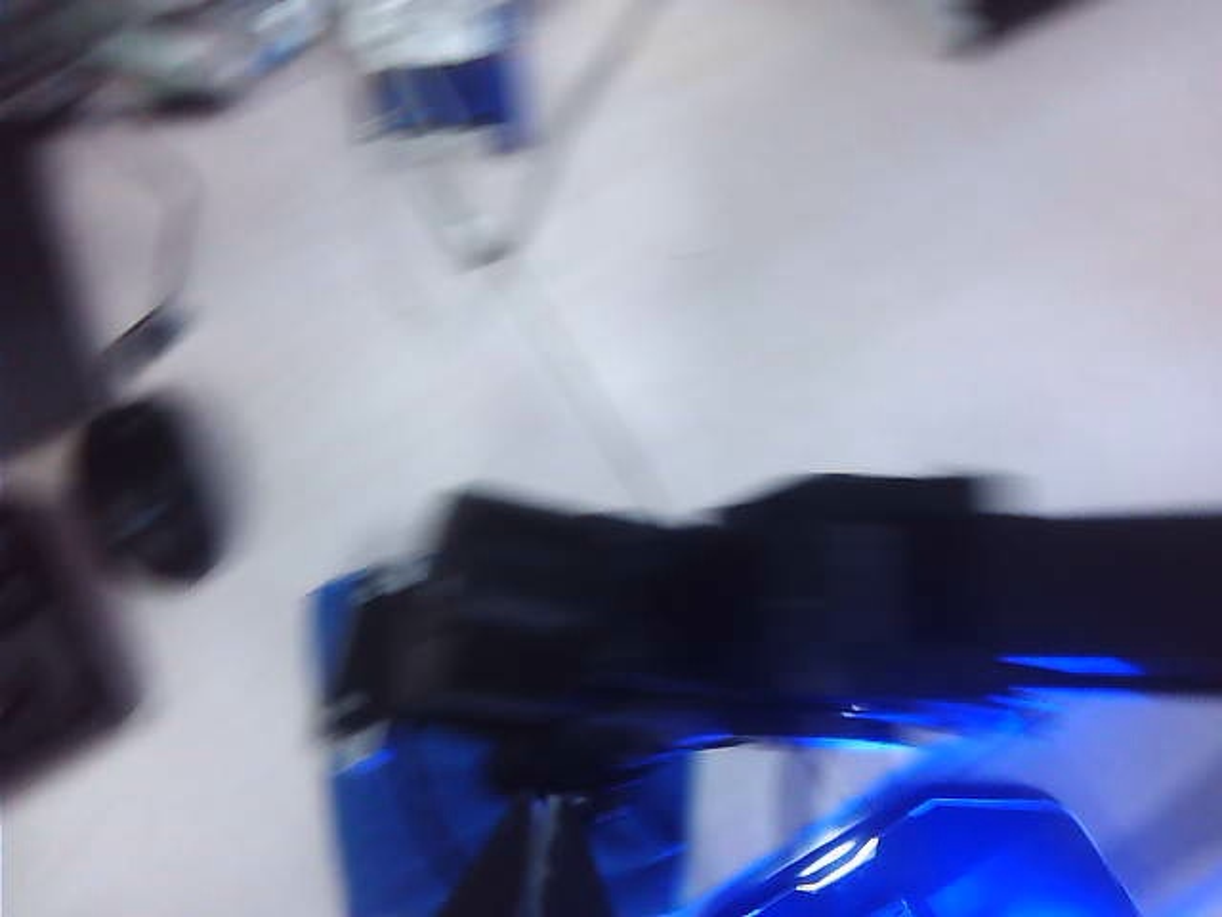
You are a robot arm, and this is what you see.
1. Measure the black mouse for me, longest side.
A: 0.05 m
B: 0.07 m
C: 0.10 m
D: 0.14 m
C: 0.10 m
2. What is the distance between the camera and the black mouse?
A: 0.77 m
B: 0.25 m
C: 0.44 m
C: 0.44 m
